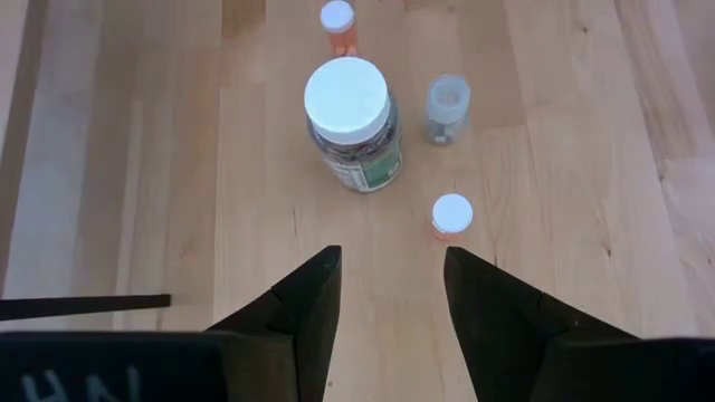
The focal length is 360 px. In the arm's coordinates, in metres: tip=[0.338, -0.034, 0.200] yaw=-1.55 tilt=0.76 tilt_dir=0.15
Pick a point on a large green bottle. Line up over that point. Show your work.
Large green bottle: pixel (352, 123)
Spot straight below the gripper: (405, 323)
Error right in the image ≈ -0.023 m
Error up in the image ≈ 0.098 m
Image right, in the arm's axes = (cos(yaw), sin(yaw)) = (cos(-1.55), sin(-1.55)) = (0.021, -1.000)
Image up, in the arm's axes = (-sin(yaw), cos(yaw)) = (1.000, 0.021)
Move = error right × image right + error up × image up = -0.023 × (0.021, -1.000) + 0.098 × (1.000, 0.021) = (0.098, 0.025) m
New position = tip + move = (0.338, -0.034) + (0.098, 0.025) = (0.436, -0.009) m
Length of the move = √(0.098² + 0.025²) = 0.101 m
Already lined up (within 0.02 m)? 0.101 ≥ 0.02, so no
